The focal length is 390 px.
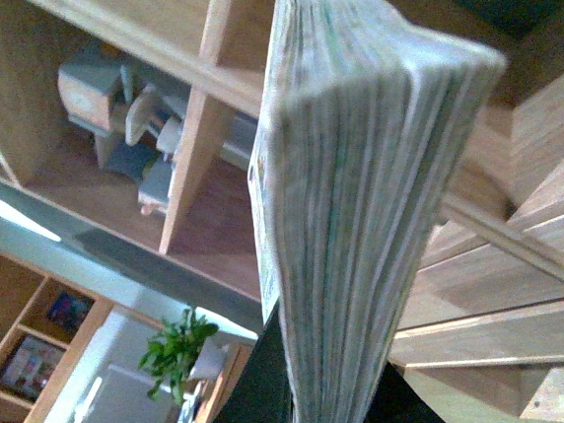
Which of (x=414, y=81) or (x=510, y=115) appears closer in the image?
(x=414, y=81)

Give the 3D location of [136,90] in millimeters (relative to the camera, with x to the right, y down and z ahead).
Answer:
(-213, -177, 573)

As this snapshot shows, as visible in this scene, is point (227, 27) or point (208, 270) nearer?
point (227, 27)

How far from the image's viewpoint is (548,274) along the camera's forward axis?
1.450 ft

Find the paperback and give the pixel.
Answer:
[352,198]

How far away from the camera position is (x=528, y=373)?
102.9 cm

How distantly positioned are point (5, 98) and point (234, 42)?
1.638 ft

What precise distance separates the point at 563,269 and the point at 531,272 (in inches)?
1.32

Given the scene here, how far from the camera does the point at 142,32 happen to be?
0.34 metres

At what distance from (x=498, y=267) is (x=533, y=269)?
0.04m

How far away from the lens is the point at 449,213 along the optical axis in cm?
40.5

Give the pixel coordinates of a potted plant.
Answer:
(176,349)

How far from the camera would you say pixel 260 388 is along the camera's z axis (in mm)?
66

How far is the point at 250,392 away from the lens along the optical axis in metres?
0.07

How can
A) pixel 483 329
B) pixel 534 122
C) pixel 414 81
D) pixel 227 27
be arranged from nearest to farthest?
1. pixel 414 81
2. pixel 227 27
3. pixel 534 122
4. pixel 483 329

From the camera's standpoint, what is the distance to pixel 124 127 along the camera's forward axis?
2.006ft

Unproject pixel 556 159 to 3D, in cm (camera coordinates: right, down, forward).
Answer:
(26.3, -5.0, 38.1)

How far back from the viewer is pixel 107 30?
352 millimetres
